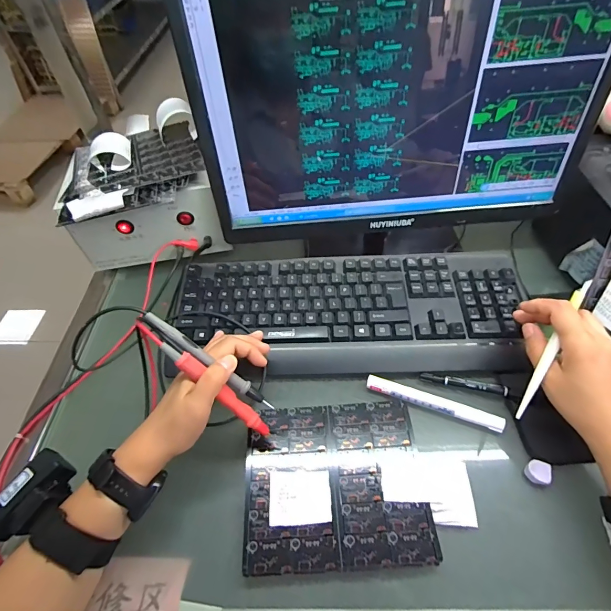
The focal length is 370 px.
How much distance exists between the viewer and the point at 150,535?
352 mm

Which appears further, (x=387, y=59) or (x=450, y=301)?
(x=450, y=301)

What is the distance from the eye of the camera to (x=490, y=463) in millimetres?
365

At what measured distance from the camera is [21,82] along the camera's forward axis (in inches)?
83.30

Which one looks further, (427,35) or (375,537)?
(427,35)

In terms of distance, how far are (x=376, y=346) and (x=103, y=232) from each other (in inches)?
14.75

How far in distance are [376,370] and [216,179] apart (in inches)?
11.50

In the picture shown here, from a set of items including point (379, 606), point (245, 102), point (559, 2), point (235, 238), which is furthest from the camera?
point (245, 102)

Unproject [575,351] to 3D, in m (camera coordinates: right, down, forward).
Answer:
(0.237, 0.041, 0.327)

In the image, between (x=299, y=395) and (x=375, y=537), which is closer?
(x=375, y=537)

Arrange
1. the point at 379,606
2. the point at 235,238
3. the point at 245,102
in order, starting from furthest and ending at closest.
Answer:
the point at 245,102 > the point at 235,238 > the point at 379,606

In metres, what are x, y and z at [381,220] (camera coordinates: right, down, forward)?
(0.098, -0.110, 0.483)

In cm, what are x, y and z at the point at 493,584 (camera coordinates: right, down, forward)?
(15.7, 23.4, 31.3)

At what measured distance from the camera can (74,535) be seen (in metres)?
0.288

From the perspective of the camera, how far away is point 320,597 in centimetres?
31.2

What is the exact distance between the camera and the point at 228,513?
1.172 feet

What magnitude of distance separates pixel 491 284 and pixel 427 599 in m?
0.336

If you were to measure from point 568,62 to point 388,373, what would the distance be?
36.7 cm

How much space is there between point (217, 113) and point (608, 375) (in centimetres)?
44.2

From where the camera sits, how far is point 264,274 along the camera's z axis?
0.486 meters

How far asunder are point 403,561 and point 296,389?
0.620 ft

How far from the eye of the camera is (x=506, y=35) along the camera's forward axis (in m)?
0.356

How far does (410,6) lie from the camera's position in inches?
13.33
